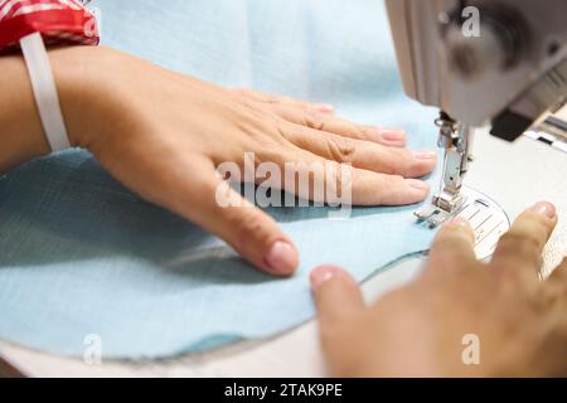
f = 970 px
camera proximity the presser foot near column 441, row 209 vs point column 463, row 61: point column 463, row 61
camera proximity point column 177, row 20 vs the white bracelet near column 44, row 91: white bracelet near column 44, row 91
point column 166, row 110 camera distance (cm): 46.1
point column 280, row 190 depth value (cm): 47.7
